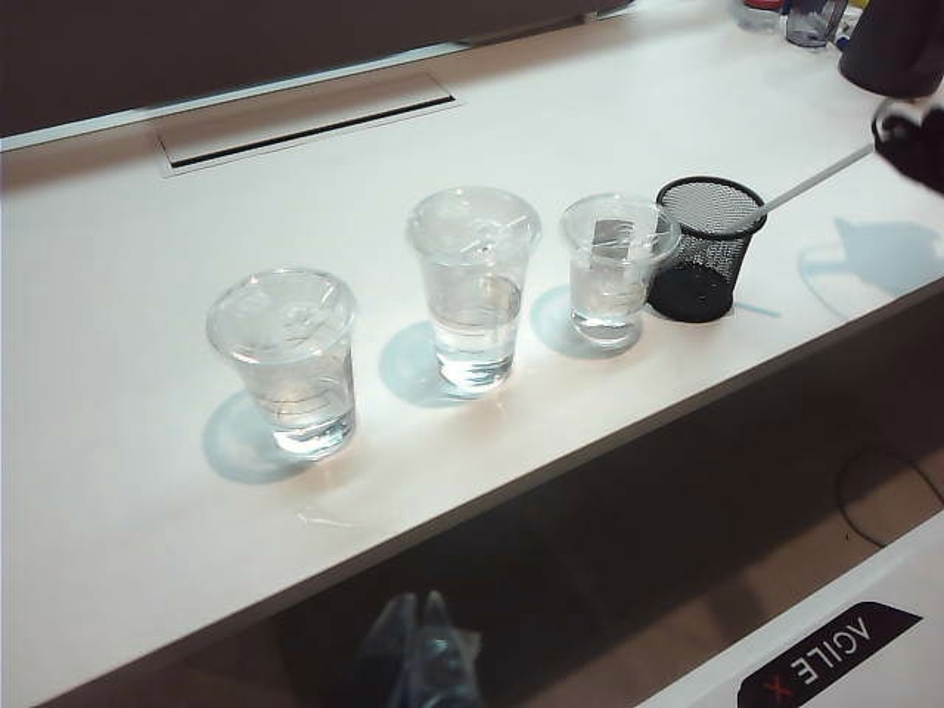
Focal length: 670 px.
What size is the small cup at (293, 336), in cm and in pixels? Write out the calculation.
Real size ≈ 13.8 cm
Edges: (253, 274), (353, 429)
Size in pixels = √((353 - 253)² + (429 - 274)²) = 184 px
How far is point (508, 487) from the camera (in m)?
0.502
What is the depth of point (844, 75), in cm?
97.8
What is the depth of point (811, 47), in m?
1.047
